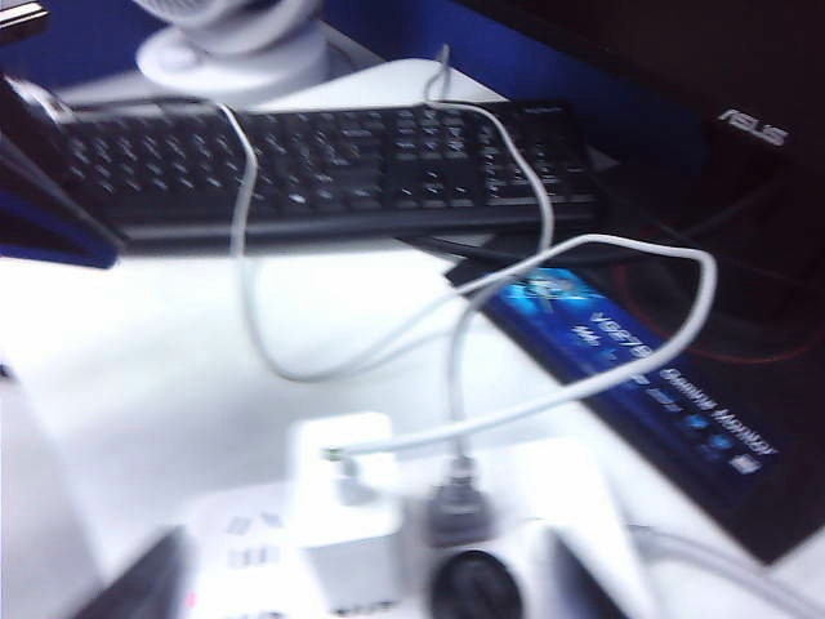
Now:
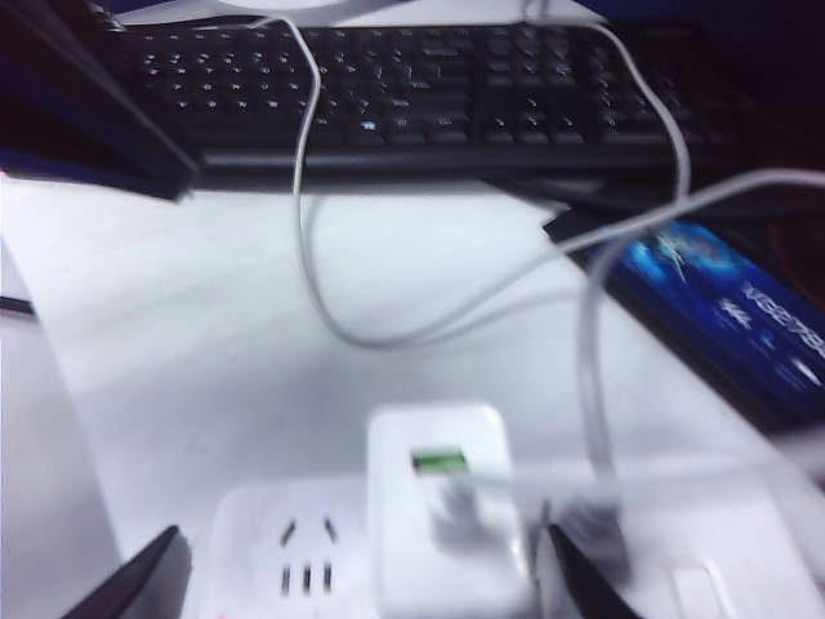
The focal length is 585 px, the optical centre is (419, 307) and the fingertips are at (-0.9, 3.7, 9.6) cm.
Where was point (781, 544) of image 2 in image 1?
[602, 500]
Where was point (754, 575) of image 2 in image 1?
[582, 525]
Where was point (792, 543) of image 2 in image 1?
[612, 498]
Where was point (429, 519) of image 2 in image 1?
[336, 487]
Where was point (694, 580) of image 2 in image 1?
[538, 533]
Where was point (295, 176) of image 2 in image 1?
[238, 242]
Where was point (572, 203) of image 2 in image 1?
[467, 254]
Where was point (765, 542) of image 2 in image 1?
[590, 500]
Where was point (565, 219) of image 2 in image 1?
[461, 268]
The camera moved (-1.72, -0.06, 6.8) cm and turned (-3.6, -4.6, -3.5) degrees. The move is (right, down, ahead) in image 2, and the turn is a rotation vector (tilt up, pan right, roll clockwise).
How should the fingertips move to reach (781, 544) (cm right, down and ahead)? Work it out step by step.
Same point in image 1: (602, 500)
Lens distortion: small
Corrected for the turn = (602, 500) rotated by (3.6, 4.6, 3.5) degrees = (640, 477)
Shift in x = 640 - 781 = -141 px
Pixels from centre = 640 - 419 = 221 px
Depth = (focal length · move right - pixels from centre · move ahead) / shift = (585 · (-1.72) - 221 · 6.8) / (-141) = (-1006.2 - 1502.8) / (-141) = -2509 / (-141) = 17.8 cm
Right of the camera = (x - centre x) · depth / focal length = (781 - 419) · 17.8 / 585 = 11.0 cm
Down from the camera = (y - centre y) · depth / focal length = (544 - 307) · 17.8 / 585 = 7.2 cm
From the fingertips = (right, down, depth) - fingertips = (11.0, 7.2, 17.8) - (-0.9, 3.7, 9.6) = (11.9, 3.5, 8.2) cm
Would the fingertips close on that exact spot? no
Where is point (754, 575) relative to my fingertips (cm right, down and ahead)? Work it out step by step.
Same point in image 1: (582, 525)
Lens distortion: small
Corrected for the turn = (582, 525) rotated by (3.6, 4.6, 3.5) degrees = (617, 500)
Shift in x = 617 - 754 = -137 px
Pixels from centre = 617 - 419 = 198 px
Depth = (focal length · move right - pixels from centre · move ahead) / shift = (585 · (-1.72) - 198 · 6.8) / (-137) = (-1006.2 - 1346.4) / (-137) = -2352.6 / (-137) = 17.2 cm
Right of the camera = (x - centre x) · depth / focal length = (754 - 419) · 17.2 / 585 = 9.8 cm
Down from the camera = (y - centre y) · depth / focal length = (575 - 307) · 17.2 / 585 = 7.9 cm
From the fingertips = (right, down, depth) - fingertips = (9.8, 7.9, 17.2) - (-0.9, 3.7, 9.6) = (10.7, 4.2, 7.6) cm
Would the fingertips close on that exact spot? no
